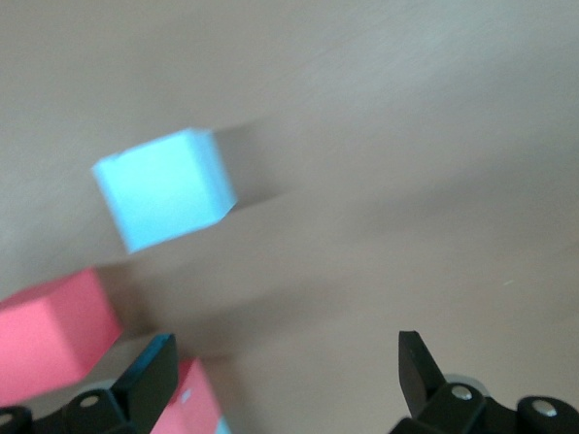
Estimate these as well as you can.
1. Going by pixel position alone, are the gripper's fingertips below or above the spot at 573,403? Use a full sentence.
The gripper's fingertips appear above the spot at 573,403 in the photo.
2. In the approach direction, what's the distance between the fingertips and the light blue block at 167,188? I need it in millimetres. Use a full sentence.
Ignoring sideways offset, the light blue block at 167,188 is ahead of the fingertips along the tool axis by 77 millimetres.
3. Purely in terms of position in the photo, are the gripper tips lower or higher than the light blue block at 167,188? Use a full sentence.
In the photo, the gripper tips appear lower than the light blue block at 167,188.
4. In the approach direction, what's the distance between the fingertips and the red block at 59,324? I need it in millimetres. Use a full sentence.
Ignoring sideways offset, the red block at 59,324 is ahead of the fingertips along the tool axis by 76 millimetres.
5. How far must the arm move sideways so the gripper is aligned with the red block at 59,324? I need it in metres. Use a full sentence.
Relative to the jaws, the side-to-side position of the red block at 59,324 is 0.15 metres to the left.
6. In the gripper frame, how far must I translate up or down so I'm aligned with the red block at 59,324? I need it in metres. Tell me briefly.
It's 0.03 metres down in the gripper's frame.
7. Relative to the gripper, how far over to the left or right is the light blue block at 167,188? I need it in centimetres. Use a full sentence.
Laterally, the light blue block at 167,188 lies away from the gripper tips by 8 centimetres to the left.
